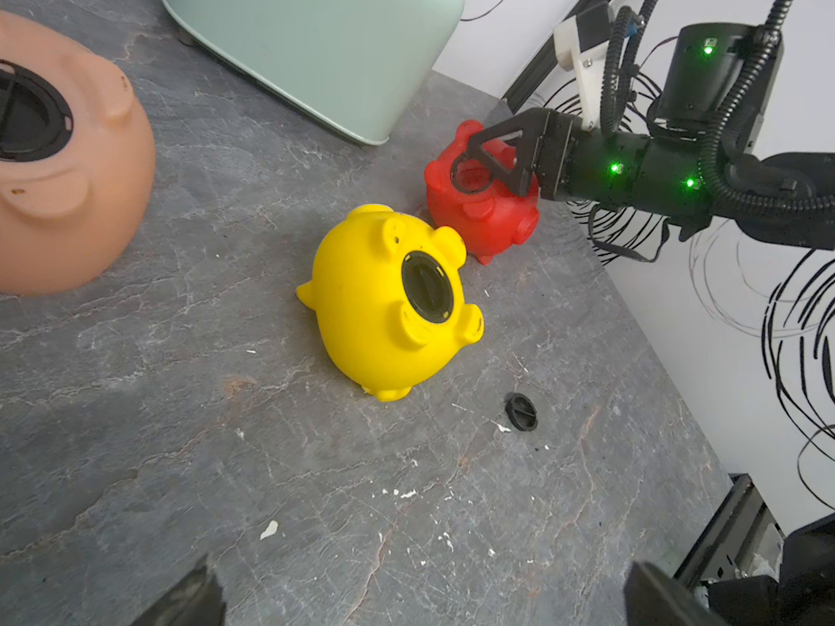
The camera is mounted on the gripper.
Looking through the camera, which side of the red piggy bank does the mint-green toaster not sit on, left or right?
right
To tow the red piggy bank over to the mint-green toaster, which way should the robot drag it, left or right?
left
